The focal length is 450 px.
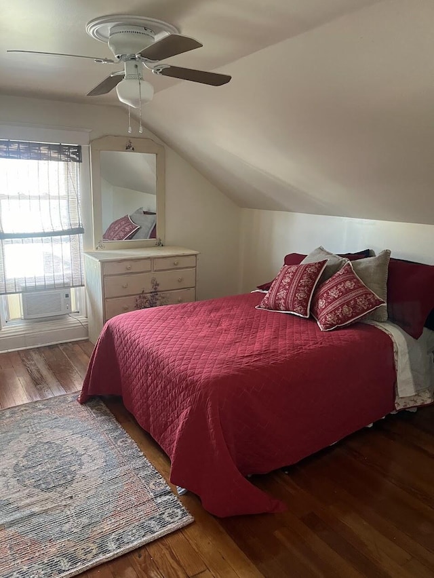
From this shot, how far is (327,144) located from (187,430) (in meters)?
1.90

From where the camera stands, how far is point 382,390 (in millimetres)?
2660

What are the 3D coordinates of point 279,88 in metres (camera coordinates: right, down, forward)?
(0.35, -1.11, 2.48)

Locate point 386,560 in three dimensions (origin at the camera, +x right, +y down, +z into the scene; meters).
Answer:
(0.69, 1.10, 1.81)

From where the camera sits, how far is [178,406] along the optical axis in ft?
7.33

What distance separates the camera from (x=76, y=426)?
2740 millimetres

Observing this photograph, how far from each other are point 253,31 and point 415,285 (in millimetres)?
1759

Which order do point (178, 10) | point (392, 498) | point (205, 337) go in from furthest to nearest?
point (205, 337)
point (392, 498)
point (178, 10)

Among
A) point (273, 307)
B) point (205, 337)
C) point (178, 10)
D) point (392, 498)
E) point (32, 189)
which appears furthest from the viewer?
point (32, 189)

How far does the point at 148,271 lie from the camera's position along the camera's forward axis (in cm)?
395

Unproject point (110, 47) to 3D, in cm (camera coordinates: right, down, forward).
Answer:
(-50, -113, 208)

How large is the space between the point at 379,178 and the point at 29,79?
2.43 meters

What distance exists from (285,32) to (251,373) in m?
1.58

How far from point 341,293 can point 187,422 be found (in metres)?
1.32

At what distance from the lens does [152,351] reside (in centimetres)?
249

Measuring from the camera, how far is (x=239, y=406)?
82.2 inches

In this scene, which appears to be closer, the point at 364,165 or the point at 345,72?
the point at 345,72

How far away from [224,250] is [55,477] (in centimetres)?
312

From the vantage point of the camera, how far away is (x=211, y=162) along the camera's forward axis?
13.5 feet

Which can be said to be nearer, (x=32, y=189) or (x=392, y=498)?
(x=392, y=498)

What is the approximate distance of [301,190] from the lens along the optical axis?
3.66 meters

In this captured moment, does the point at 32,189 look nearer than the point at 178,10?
No

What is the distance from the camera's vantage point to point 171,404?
2293 mm
